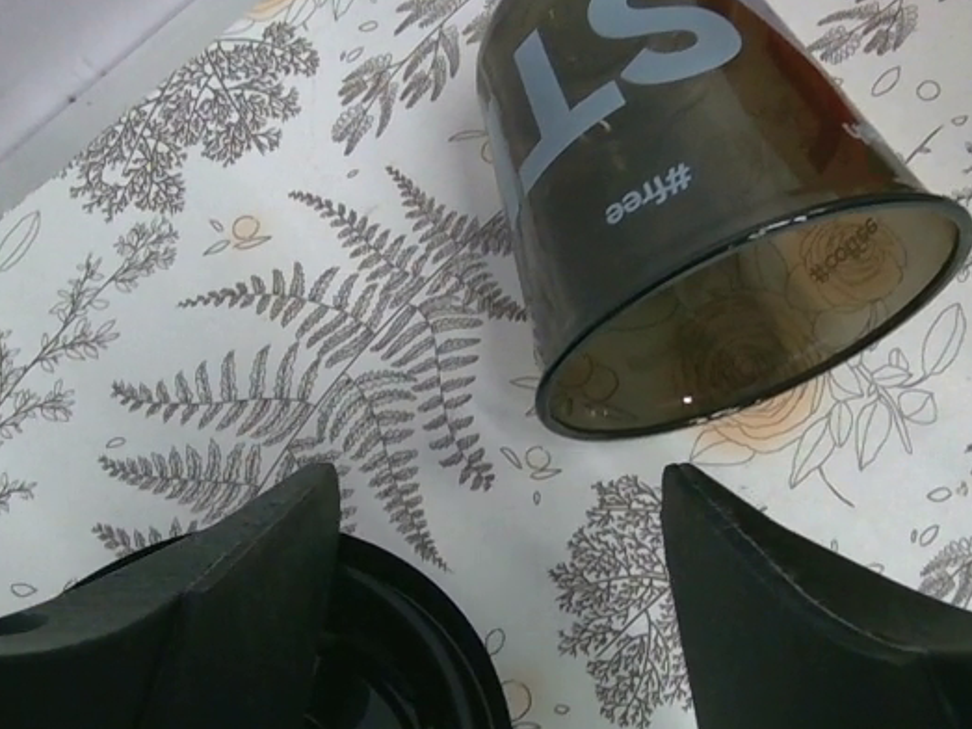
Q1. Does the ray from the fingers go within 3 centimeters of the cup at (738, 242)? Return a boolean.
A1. False

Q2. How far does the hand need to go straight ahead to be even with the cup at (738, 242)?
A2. Approx. 0.011 meters.

